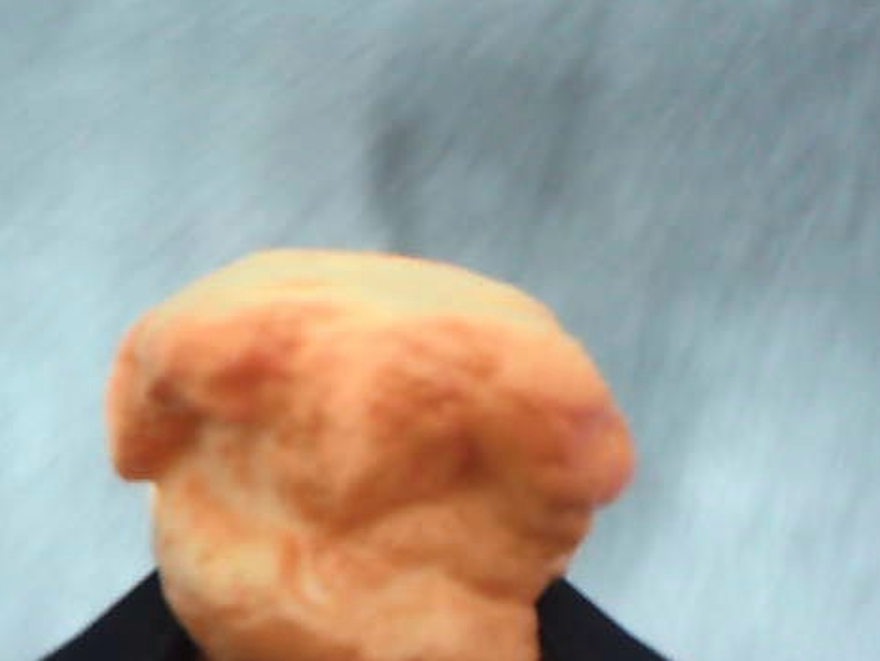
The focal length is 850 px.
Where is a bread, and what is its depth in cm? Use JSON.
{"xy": [379, 446], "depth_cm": 7.4}
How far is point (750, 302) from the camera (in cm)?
15.0
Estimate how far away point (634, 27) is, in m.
0.142
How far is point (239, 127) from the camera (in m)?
0.158
